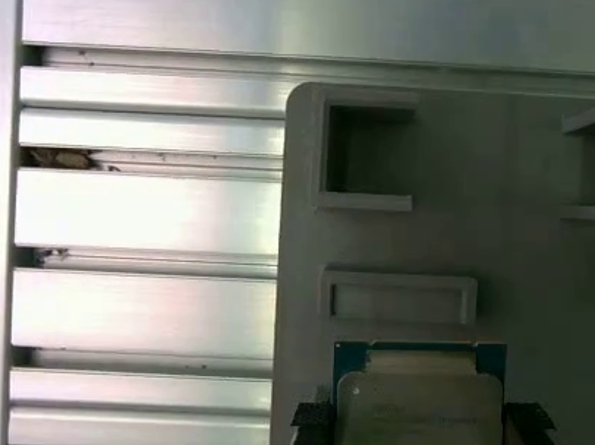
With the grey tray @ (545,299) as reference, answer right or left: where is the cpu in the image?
Left
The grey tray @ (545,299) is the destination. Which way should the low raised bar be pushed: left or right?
Right
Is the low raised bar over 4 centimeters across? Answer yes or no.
No
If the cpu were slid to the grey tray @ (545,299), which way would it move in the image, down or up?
Up
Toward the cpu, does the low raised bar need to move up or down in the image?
Down
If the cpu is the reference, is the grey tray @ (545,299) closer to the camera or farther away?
Farther
